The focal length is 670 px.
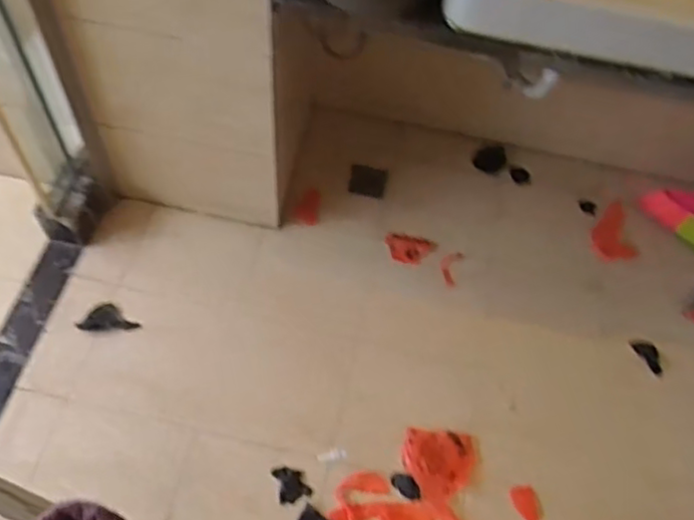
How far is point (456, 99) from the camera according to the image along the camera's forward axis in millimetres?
1960

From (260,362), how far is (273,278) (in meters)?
0.223

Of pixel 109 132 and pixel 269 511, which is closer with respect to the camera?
pixel 269 511

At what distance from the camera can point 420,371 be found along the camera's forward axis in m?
1.578

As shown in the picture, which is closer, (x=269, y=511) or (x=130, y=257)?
(x=269, y=511)

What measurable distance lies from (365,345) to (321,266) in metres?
0.241

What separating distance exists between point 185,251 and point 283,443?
21.41 inches

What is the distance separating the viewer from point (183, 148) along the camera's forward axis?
1.590 m

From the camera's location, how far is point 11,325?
4.904ft

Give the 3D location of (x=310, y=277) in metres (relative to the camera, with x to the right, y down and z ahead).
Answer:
(-0.092, 0.044, 1.689)

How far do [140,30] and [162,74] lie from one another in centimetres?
10.3

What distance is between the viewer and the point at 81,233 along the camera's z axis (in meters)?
1.636

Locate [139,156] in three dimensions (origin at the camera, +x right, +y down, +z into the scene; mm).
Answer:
(-506, -251, 1627)

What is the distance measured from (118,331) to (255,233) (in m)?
0.421

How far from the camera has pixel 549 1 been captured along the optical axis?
5.086ft

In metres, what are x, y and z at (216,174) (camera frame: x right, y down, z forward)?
(-0.317, -0.208, 1.627)

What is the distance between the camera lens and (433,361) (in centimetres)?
159.5

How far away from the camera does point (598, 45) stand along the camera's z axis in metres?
1.507

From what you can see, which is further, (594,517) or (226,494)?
(594,517)

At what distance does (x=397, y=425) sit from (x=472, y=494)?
0.714ft

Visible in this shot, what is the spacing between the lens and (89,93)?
1515mm
